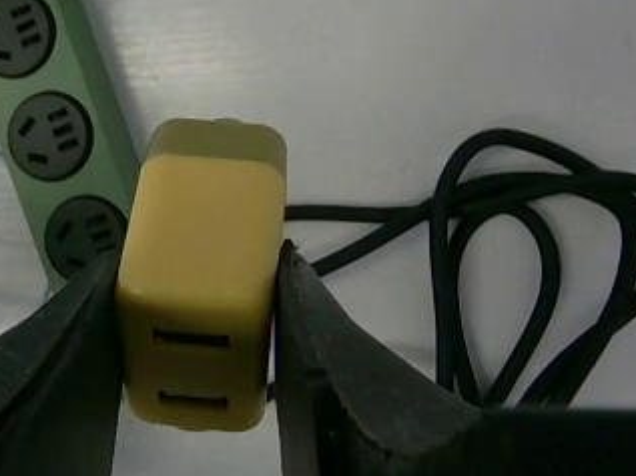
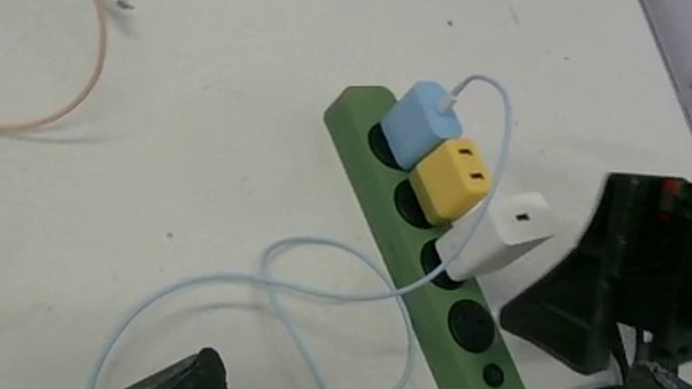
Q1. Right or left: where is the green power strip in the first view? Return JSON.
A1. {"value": "left"}

